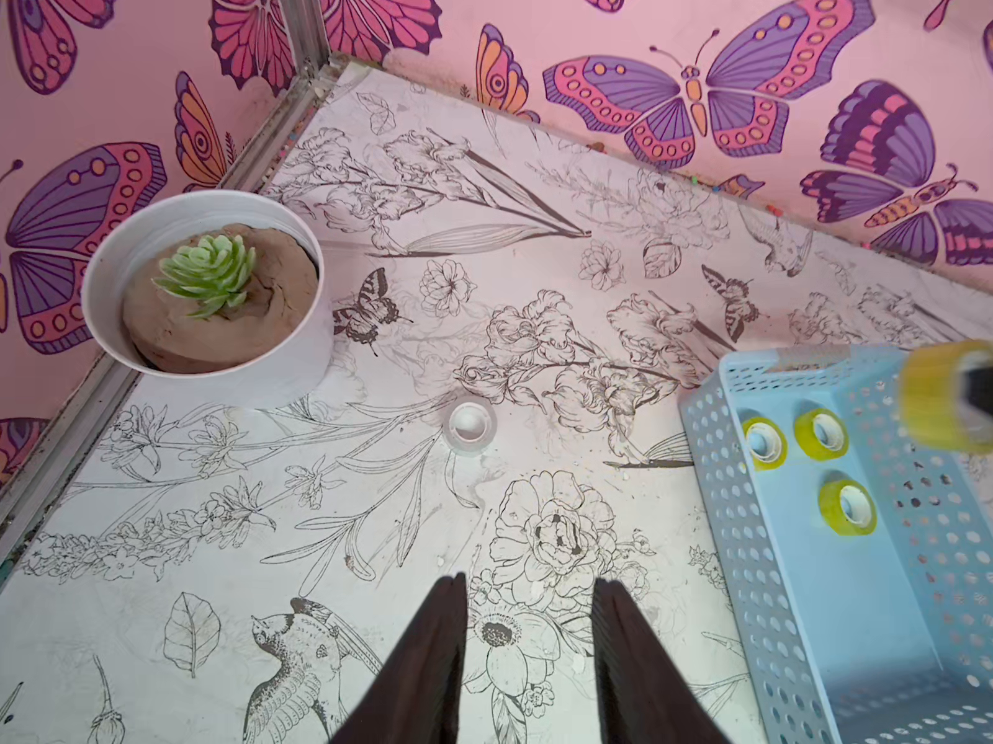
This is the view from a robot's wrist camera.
Along the camera's viewing axis, the big yellow tape roll at [938, 416] is 6.9 inches out.
Width-wise, the small yellow tape roll at [847, 504] comes in at 2.1 inches.
The scene depth at the small yellow tape roll at [847, 504] is 16.3 inches.
The blue basket sits 14.6 inches from the camera.
